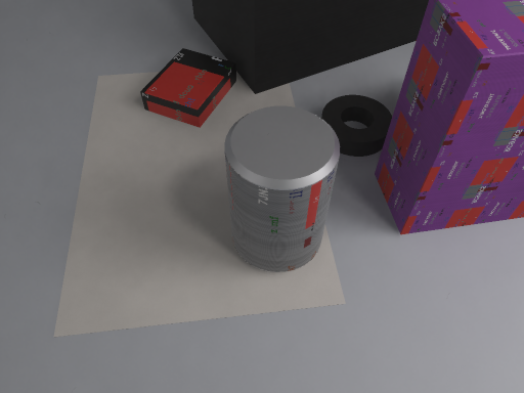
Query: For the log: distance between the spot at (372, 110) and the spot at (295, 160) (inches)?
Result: 8
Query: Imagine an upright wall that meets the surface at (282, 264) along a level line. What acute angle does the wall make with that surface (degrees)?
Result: 0
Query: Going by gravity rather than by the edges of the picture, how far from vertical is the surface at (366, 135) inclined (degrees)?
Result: 90
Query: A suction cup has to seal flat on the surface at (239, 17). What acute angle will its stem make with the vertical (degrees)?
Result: 90
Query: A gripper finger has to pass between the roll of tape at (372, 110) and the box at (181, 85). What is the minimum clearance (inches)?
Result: 4
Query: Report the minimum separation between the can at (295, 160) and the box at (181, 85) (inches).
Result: 4
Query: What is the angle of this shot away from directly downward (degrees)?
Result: 38
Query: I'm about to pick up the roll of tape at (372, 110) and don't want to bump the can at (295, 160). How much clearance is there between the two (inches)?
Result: 3
